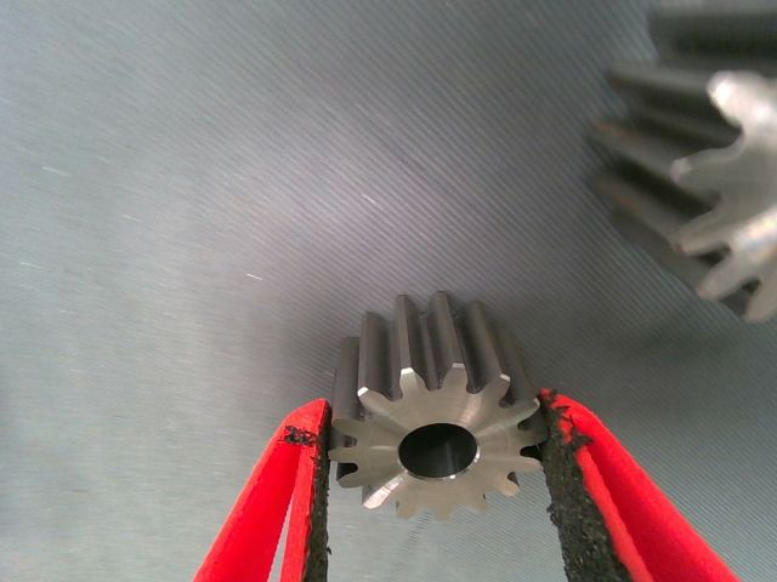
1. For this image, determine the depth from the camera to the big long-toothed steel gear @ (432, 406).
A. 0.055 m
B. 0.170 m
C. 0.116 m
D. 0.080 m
D.
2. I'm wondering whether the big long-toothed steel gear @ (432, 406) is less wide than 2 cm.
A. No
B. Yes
A.
